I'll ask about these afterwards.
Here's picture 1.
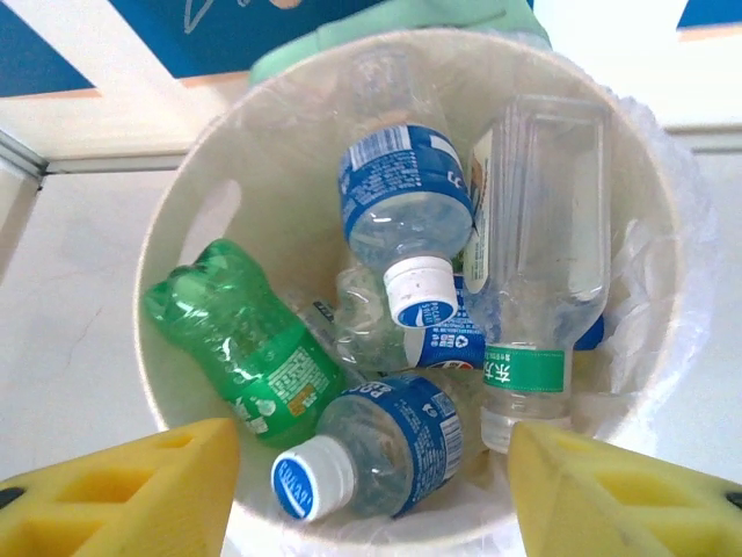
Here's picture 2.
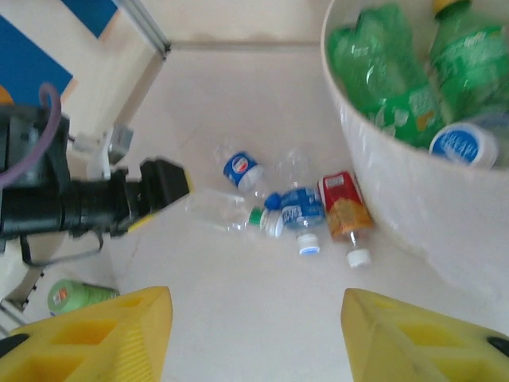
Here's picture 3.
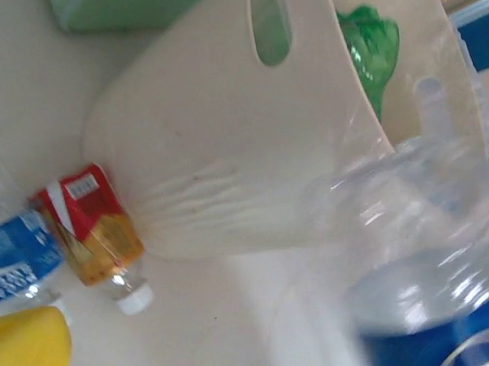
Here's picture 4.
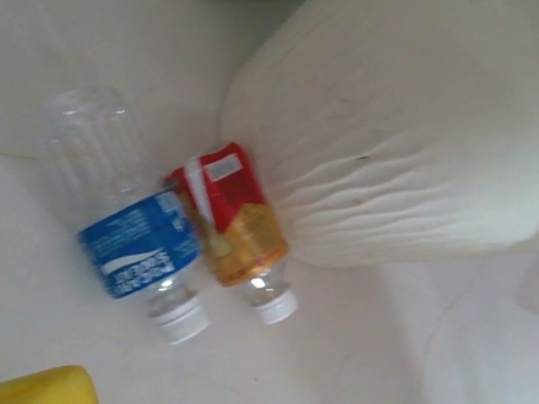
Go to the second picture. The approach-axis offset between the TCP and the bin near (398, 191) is 11.2 centimeters.
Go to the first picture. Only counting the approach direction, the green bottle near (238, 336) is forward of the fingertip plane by 12.6 centimeters.
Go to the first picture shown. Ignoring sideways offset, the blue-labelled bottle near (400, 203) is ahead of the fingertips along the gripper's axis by 12.4 centimeters.
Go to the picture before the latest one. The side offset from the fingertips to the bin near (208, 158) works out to 4.7 centimeters to the left.
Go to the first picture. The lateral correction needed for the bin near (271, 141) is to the left.
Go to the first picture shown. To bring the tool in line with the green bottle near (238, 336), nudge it left.
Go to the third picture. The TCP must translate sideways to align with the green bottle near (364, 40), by 4.5 centimeters to the right.
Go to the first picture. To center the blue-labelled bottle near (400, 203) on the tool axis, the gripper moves 1.1 centimeters to the right and 1.2 centimeters up.
